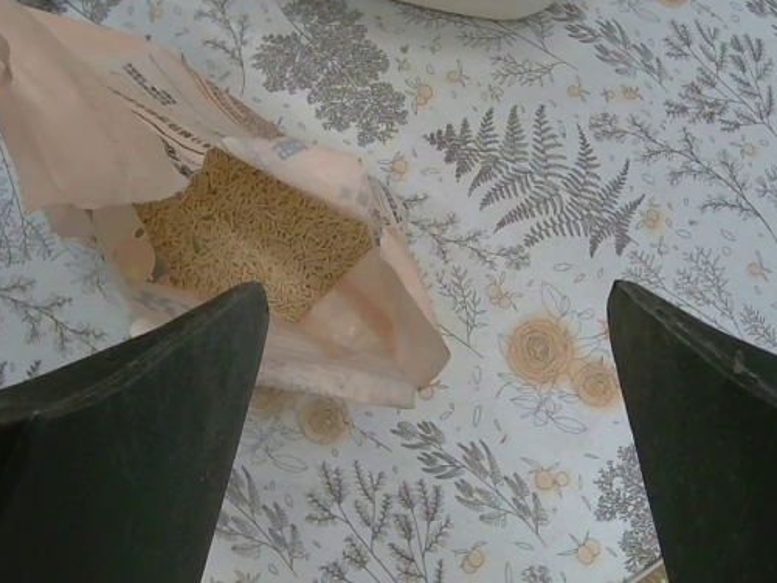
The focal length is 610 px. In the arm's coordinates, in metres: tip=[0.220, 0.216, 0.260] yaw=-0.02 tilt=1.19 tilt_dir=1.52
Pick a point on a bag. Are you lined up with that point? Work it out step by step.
Bag: pixel (109, 124)
Going straight down, the gripper lands at: (429, 325)
Gap right in the picture ≈ -0.091 m
Gap up in the picture ≈ 0.048 m
Picture right, in the arm's axes = (cos(yaw), sin(yaw)) = (cos(-0.02), sin(-0.02)) = (1.000, -0.020)
Picture up, in the arm's axes = (-sin(yaw), cos(yaw)) = (0.020, 1.000)
Move = gap right * picture right + gap up * picture up = -0.091 * (1.000, -0.020) + 0.048 * (0.020, 1.000) = (-0.090, 0.050) m
Goal = tip + move = (0.220, 0.216) + (-0.090, 0.050) = (0.130, 0.266) m
Length of the move = sqrt((-0.090)^2 + 0.050^2) = 0.103 m
Lined up (within 0.02 m)? 0.103 >= 0.02, so no
